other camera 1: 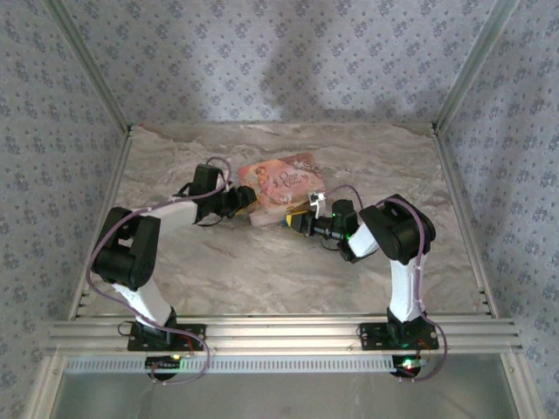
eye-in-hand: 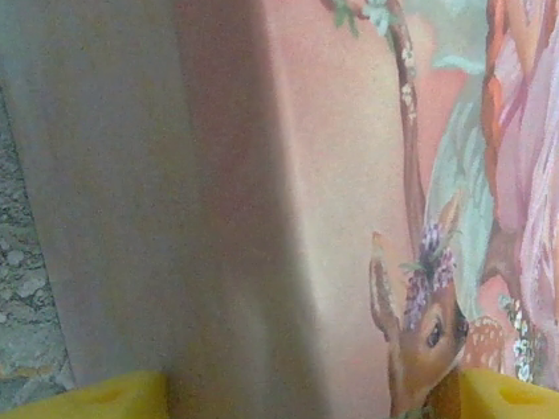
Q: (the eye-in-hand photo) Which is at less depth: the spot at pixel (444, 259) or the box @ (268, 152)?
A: The box @ (268, 152).
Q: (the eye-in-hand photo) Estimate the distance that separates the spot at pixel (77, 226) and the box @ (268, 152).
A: Approx. 0.055 m.
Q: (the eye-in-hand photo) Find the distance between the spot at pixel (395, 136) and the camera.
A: Approx. 0.072 m.
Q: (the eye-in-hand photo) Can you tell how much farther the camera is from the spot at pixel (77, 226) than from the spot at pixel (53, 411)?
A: Approx. 0.024 m.
